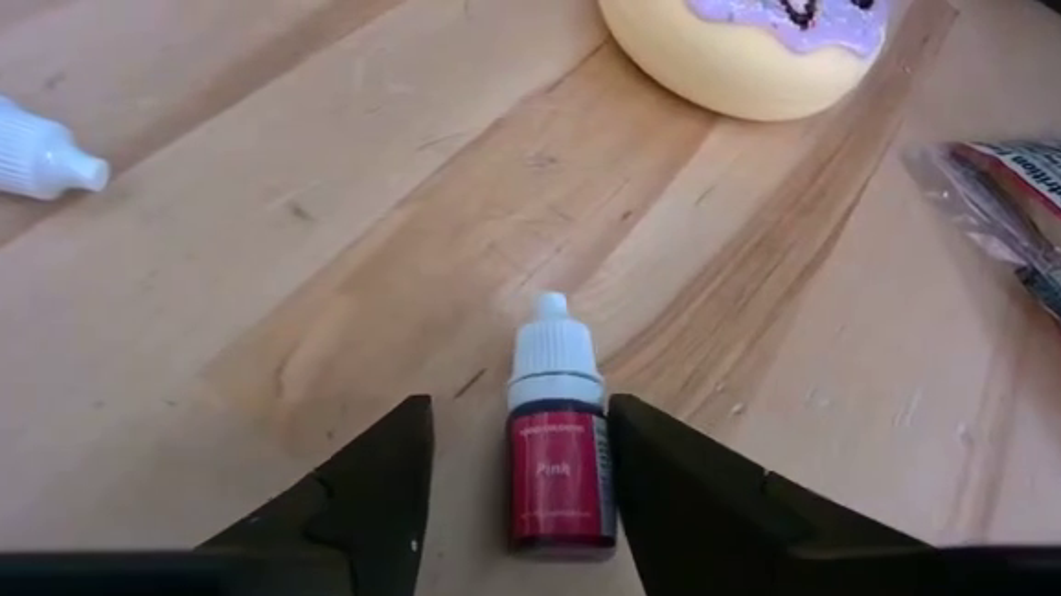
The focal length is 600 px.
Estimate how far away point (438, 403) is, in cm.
11.4
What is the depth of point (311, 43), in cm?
14.6
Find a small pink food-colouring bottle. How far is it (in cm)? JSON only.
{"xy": [559, 466], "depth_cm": 9.9}
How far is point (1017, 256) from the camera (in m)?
0.163
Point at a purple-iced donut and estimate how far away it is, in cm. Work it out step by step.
Position in the image: (751, 45)
Endpoints: (631, 60), (876, 60)
Apparent size = 876 - 631 = 245 px
Actual size ≈ 6.4 cm
Distance from the camera = focal length · actual size / apparent size = 600 · 6.4 / 245 = 15.7 cm
